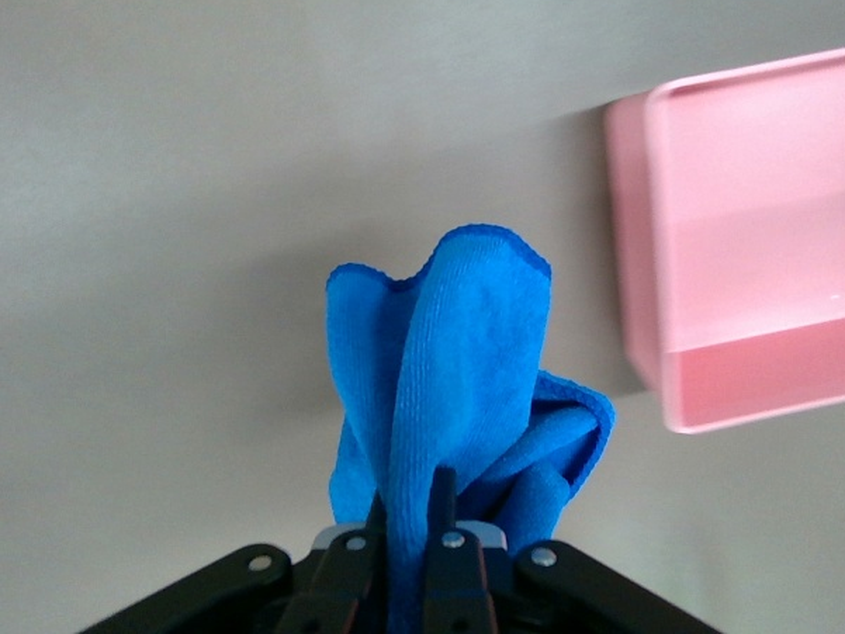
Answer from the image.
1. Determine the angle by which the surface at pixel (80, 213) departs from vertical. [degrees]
90
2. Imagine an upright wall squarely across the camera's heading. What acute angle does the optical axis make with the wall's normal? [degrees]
69
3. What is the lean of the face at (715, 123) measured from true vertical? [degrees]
89
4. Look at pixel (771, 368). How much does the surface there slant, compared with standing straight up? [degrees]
6
